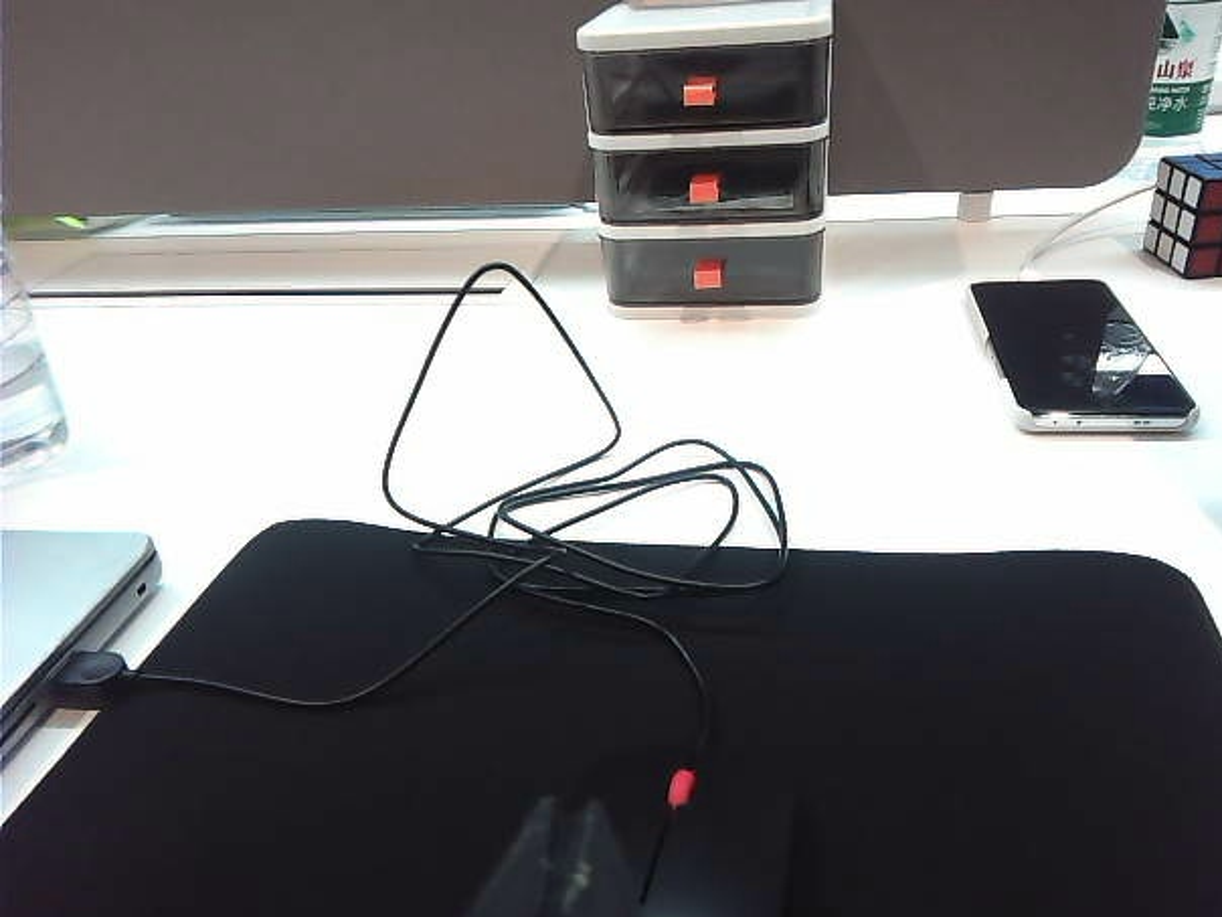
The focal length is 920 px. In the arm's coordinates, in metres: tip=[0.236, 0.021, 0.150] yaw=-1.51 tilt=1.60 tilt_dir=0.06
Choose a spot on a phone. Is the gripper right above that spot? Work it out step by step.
Phone: pixel (1077, 357)
Where the gripper would land: below the picture
Gap right in the picture ≈ 0.196 m
Gap up in the picture ≈ 0.357 m
Picture right, in the arm's axes = (cos(yaw), sin(yaw)) = (cos(-1.51), sin(-1.51)) = (0.061, -0.998)
Picture up, in the arm's axes = (-sin(yaw), cos(yaw)) = (0.998, 0.061)
Move = gap right × picture right + gap up × picture up = 0.196 × (0.061, -0.998) + 0.357 × (0.998, 0.061) = (0.368, -0.174) m
New position = tip + move = (0.236, 0.021) + (0.368, -0.174) = (0.604, -0.153) m
Length of the move = √(0.368² + (-0.174)²) = 0.407 m
Lined up (within 0.02 m)? 0.407 ≥ 0.02, so no
